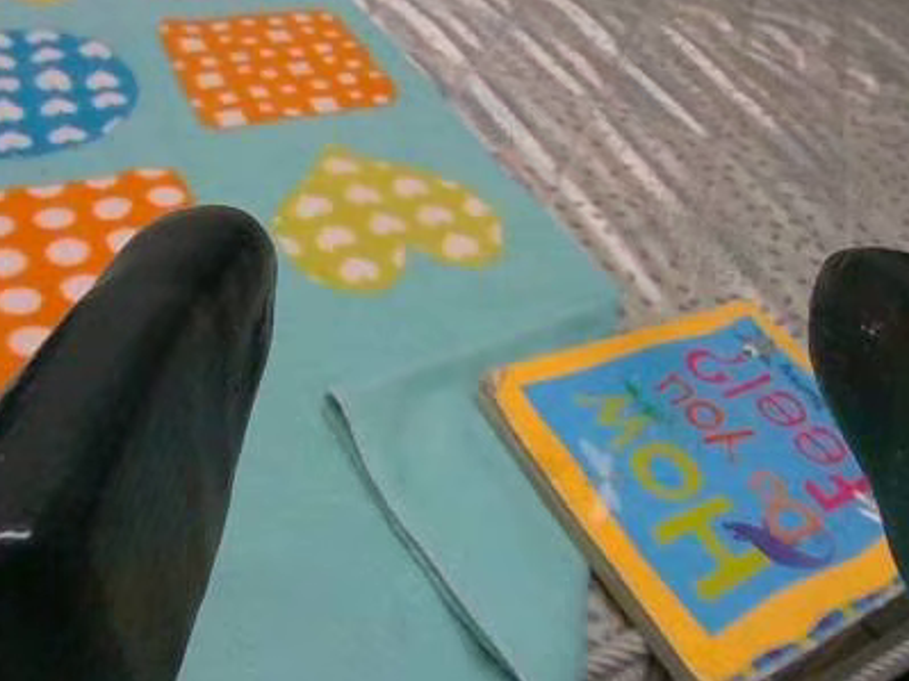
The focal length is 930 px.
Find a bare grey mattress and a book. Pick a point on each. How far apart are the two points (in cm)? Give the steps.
Bare grey mattress: at (714, 21), depth ≈ 84.6 cm
Book: at (684, 445), depth ≈ 42.2 cm
Gap across the image ≈ 30.6 cm
Depth gap = 84.6 - 42.2 = 42.4 cm
Distance = sqrt(gap across the image^2 + depth gap^2) = sqrt(30.6^2 + 42.4^2) = 52.3 cm
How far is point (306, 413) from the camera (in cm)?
39.9
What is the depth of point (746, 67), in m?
0.79
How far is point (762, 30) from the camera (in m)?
0.86
